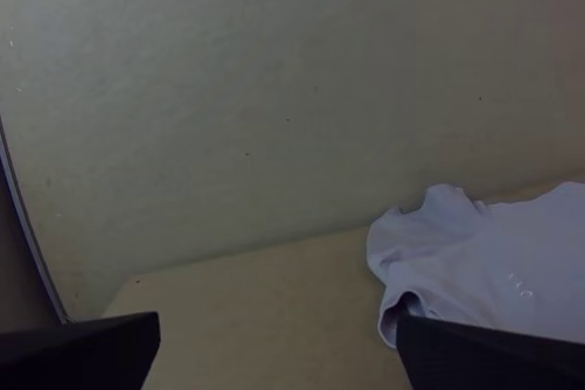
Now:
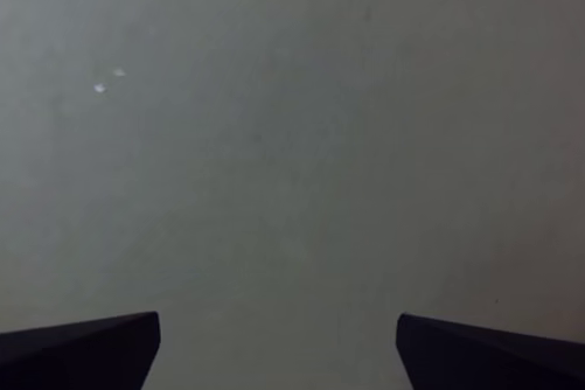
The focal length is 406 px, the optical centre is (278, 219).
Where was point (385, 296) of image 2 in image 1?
[375, 89]
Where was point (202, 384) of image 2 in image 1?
[219, 196]
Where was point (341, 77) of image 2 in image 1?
out of view
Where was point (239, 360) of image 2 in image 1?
[251, 163]
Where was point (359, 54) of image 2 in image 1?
out of view
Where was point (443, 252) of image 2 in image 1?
[419, 50]
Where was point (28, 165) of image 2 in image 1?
[64, 25]
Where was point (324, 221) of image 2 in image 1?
[309, 27]
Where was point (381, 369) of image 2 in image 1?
[385, 167]
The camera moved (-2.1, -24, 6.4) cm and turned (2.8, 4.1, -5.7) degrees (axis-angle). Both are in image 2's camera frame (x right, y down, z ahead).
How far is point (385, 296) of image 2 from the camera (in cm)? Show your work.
In image 1: (375, 89)
Lens distortion: too large to triangulate
Depth: about 49.2 cm
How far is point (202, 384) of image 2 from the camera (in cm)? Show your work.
In image 1: (219, 196)
Lens distortion: too large to triangulate
Depth: about 51.0 cm
